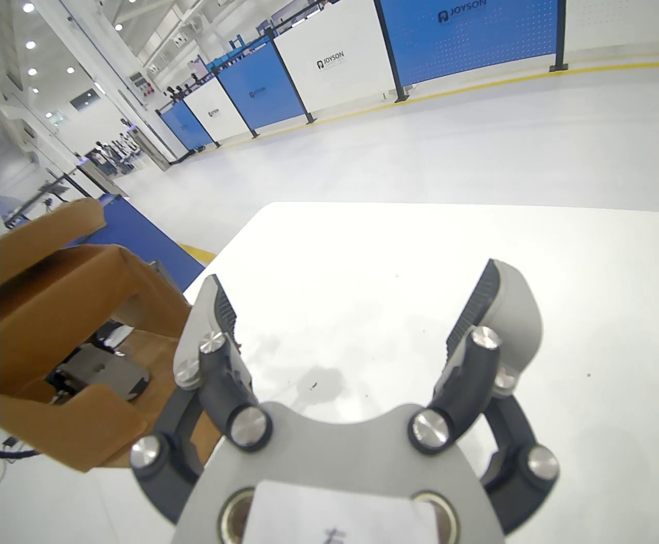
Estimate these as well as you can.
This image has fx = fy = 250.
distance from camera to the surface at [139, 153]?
486.4 cm.

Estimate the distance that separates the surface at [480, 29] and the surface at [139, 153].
612.5 cm.

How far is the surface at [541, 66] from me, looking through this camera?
208.7 cm.

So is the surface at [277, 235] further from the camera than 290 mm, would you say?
Yes.

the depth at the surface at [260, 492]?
4.4 cm.

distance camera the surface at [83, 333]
10.0 cm.

